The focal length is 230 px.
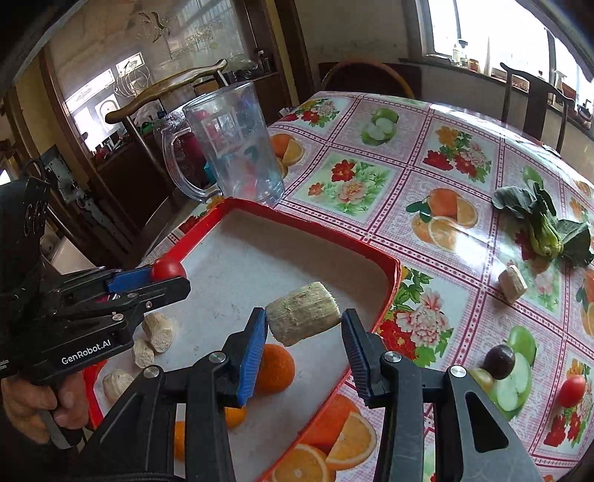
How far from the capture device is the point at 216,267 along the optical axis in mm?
224

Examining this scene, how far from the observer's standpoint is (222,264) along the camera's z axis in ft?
0.740

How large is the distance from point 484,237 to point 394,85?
1.466 metres

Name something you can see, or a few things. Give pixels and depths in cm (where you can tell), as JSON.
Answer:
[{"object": "plum", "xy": [499, 362]}, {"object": "pale chunk", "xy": [302, 312], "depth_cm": 12.3}, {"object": "tablecloth", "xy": [371, 178], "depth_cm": 26.2}]

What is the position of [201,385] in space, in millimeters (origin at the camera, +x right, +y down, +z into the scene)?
(-33, 42, 61)

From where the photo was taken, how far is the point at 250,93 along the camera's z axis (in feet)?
0.584

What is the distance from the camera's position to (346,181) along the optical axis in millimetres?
271

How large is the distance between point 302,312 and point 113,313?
112 mm

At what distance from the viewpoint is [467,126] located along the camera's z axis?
235mm

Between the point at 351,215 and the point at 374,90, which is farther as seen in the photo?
the point at 374,90

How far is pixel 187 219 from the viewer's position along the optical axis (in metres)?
0.300

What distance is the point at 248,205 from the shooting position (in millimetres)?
239

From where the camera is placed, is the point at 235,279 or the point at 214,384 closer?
the point at 214,384

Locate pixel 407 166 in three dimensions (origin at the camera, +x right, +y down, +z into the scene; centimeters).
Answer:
(13.4, -11.3, 25.3)

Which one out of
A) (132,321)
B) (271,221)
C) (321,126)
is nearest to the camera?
(132,321)

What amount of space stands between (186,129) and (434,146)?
1.012ft

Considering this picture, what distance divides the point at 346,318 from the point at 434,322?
94 millimetres

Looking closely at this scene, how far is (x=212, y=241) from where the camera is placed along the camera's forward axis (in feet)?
0.804
